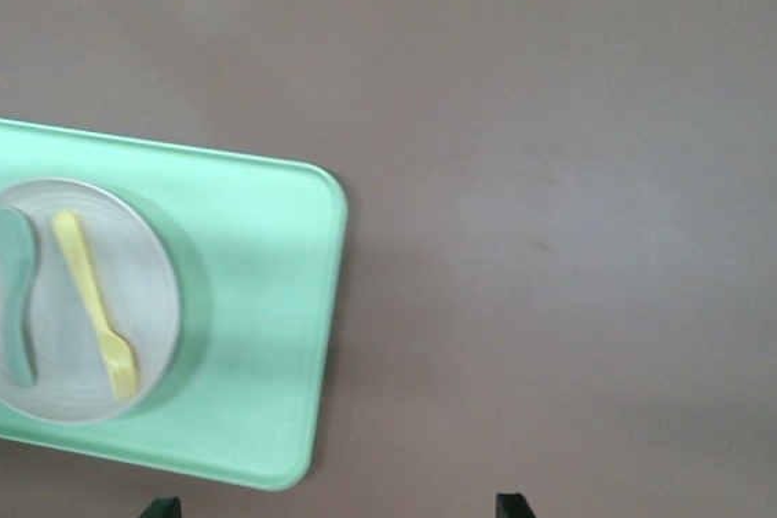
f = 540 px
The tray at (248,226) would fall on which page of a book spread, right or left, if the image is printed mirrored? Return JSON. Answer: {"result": "right"}
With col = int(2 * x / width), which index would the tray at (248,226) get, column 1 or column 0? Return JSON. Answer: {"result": "column 0"}
